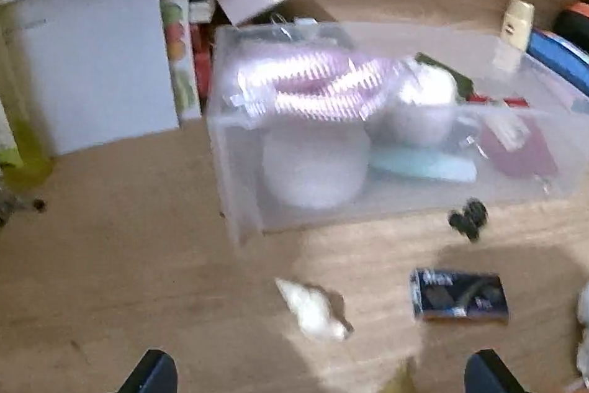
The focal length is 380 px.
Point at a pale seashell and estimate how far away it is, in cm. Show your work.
Location: (313, 311)
Edges: (296, 318), (327, 297)
Apparent size = √((327 - 296)² + (318 - 297)²) = 37 px
Real size ≈ 1.7 cm
Distance from the camera = focal length · real size / apparent size = 380 · 1.7 / 37 = 17.5 cm
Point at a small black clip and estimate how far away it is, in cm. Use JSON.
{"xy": [468, 218], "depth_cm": 21.2}
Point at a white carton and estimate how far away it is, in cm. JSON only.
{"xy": [98, 53], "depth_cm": 22.9}
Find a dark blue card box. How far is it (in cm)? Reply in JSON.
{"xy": [458, 295], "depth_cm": 18.0}
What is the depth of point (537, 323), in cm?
17.6
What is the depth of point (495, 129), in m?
0.186
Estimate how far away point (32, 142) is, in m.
0.241
